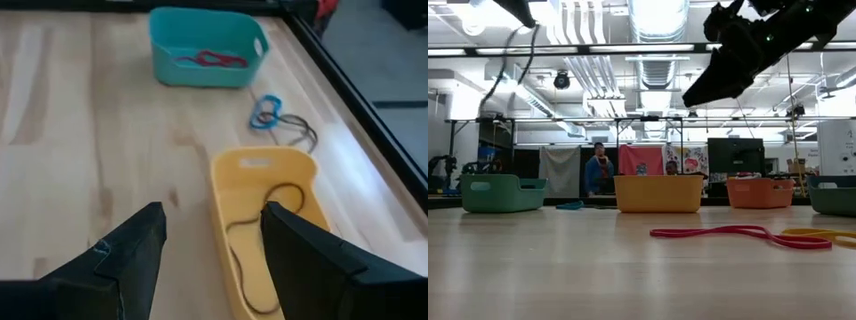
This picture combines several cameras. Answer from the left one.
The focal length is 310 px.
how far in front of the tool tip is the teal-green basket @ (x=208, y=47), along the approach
39.9 centimeters more.
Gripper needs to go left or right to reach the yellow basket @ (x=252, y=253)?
Going by the photo, right.
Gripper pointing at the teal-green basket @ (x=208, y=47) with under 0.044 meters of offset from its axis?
No
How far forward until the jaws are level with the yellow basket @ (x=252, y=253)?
The yellow basket @ (x=252, y=253) is 13.5 centimeters ahead.
